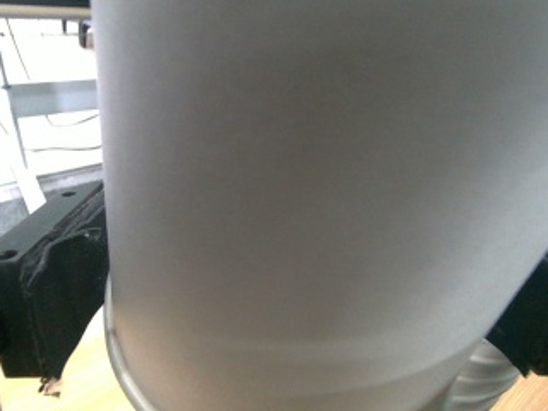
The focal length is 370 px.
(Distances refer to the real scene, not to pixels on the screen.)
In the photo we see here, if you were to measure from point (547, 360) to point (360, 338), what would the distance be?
42 mm

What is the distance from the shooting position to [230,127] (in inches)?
1.65

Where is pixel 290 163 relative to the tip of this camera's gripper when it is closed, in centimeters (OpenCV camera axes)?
(0.4, 0.0, -6.5)

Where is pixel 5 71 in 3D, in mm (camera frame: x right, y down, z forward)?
(-1011, -508, 1333)

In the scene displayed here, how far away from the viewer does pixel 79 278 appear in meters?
0.077

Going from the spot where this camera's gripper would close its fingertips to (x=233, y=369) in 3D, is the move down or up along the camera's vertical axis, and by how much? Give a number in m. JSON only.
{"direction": "down", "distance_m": 0.031}

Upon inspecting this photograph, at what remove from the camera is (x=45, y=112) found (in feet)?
4.884

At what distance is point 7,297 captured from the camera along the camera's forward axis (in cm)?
6.4

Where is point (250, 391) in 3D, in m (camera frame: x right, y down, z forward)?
(-0.004, 0.031, 0.061)

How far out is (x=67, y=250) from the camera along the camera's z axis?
0.072m

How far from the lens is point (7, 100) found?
4.396 feet

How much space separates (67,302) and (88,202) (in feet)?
0.073

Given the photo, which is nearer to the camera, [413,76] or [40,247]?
[413,76]

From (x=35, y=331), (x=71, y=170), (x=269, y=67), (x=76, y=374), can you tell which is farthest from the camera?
(x=71, y=170)

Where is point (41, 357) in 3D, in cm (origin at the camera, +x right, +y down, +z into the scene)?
(-4.4, 2.9, 6.8)

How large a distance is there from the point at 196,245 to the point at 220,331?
1.5cm

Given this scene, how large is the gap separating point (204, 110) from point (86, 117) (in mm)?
2424

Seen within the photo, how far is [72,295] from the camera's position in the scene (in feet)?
0.247

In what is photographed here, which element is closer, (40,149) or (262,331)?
(262,331)

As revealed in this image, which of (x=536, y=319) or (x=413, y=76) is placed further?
(x=536, y=319)

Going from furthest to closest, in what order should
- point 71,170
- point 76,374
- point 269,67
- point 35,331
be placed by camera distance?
point 71,170
point 76,374
point 35,331
point 269,67

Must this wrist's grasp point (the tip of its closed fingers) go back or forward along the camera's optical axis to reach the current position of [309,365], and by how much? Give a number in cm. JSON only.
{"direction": "back", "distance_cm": 5.0}

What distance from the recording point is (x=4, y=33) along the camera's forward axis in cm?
132.5

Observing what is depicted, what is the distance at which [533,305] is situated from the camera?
0.226 ft

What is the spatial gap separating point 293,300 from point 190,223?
1.8 centimetres

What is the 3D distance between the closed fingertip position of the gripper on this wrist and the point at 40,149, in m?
2.024
